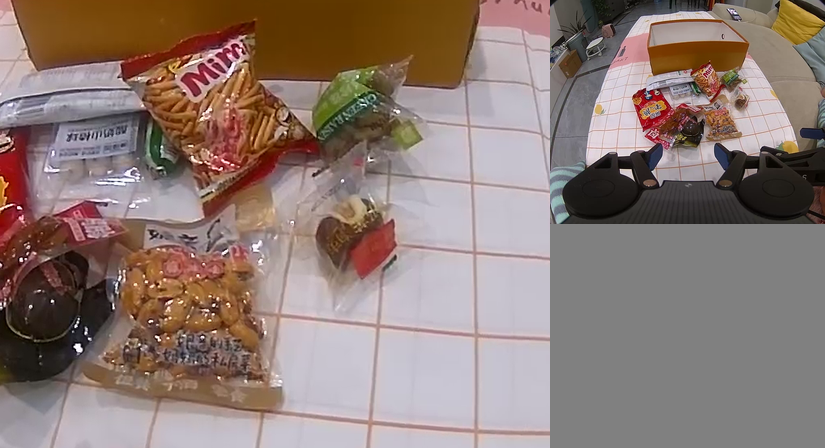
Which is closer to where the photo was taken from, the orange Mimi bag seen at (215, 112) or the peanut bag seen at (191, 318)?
peanut bag
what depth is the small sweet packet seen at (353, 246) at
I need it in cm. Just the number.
28.3
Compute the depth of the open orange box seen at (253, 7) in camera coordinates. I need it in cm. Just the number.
35.5
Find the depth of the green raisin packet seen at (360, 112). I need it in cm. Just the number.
31.7
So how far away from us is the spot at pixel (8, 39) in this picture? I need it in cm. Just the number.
46.1
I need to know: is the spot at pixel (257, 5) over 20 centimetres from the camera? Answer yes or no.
yes
